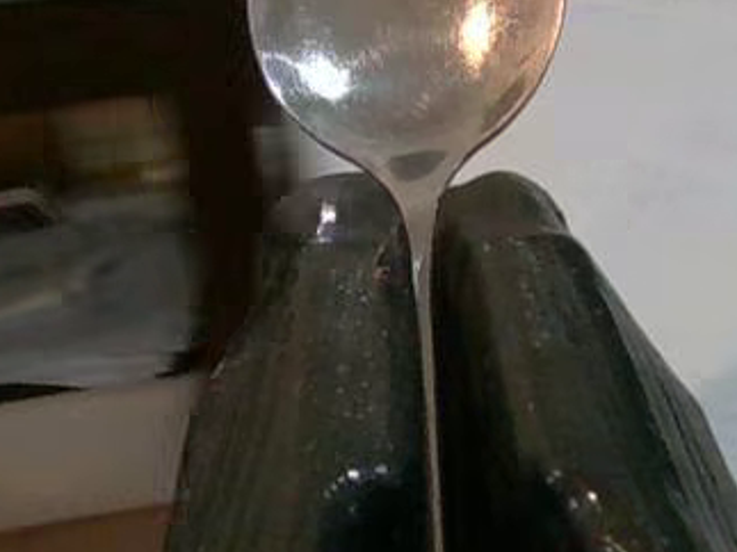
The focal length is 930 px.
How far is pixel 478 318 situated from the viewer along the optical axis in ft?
0.232

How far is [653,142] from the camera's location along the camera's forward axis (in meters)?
0.272

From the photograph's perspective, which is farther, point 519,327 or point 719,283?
point 719,283

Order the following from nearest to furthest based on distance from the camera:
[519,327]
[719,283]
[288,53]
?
[519,327] → [288,53] → [719,283]

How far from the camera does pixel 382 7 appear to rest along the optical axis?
109 millimetres

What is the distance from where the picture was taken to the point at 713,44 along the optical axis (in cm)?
32.8

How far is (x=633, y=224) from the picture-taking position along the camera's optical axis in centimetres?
23.9

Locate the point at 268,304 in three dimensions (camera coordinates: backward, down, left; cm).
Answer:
(-7.5, 0.2, 0.8)

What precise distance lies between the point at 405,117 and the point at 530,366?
0.051m

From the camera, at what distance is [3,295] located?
38.07 inches

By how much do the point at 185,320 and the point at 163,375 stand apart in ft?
0.194

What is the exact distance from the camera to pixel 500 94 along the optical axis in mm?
107

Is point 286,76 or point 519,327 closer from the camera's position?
point 519,327

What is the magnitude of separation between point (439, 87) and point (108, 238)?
0.979m

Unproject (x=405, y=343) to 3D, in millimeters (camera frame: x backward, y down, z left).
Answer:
(-69, 5, -3)

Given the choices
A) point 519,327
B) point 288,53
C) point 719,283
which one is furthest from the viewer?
point 719,283

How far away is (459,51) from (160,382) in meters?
0.874

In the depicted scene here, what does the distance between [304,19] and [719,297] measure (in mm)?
140

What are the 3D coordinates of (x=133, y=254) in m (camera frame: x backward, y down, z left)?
(-1.015, -0.025, 0.260)

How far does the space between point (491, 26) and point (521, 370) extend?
0.182 feet

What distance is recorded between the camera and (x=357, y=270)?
2.99 inches

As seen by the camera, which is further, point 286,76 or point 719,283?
point 719,283

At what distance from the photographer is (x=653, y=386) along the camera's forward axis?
0.216ft
